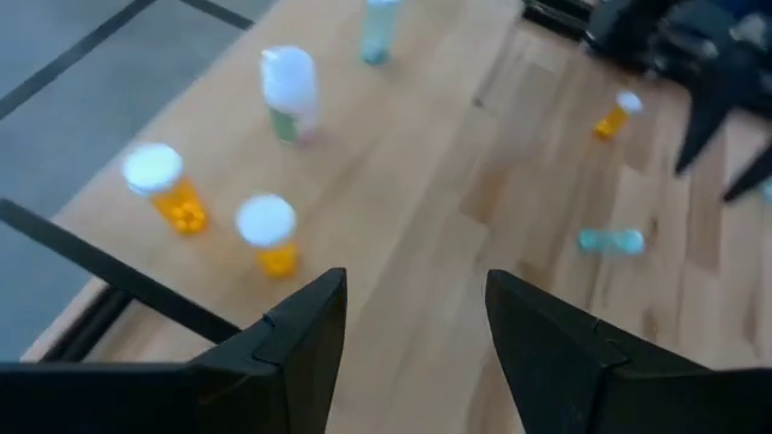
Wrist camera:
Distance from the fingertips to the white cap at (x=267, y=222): 10 cm.
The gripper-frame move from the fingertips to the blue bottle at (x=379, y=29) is 2 cm to the left, 9 cm up and 24 cm forward.
